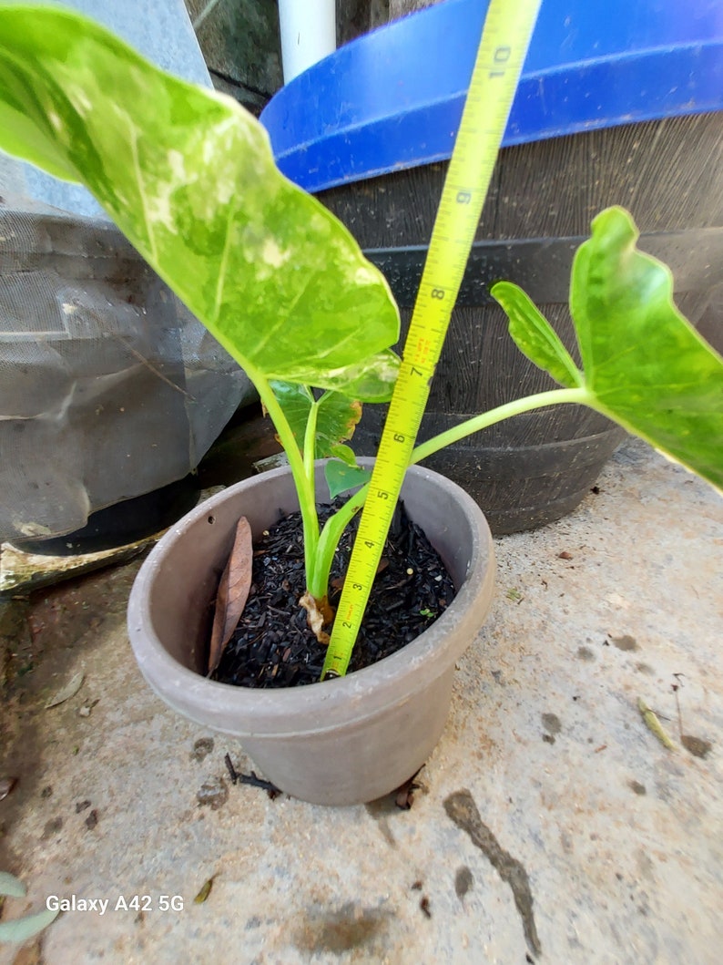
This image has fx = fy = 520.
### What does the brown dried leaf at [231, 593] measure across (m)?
0.020 meters.

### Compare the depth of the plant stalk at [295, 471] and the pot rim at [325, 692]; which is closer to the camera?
The pot rim.

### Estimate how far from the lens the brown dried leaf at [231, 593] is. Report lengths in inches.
13.8 inches.

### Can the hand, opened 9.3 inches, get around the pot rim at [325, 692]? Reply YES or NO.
YES.

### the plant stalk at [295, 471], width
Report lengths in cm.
1.2 centimeters.

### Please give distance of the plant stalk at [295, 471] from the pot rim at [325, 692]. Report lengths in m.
0.113 meters.

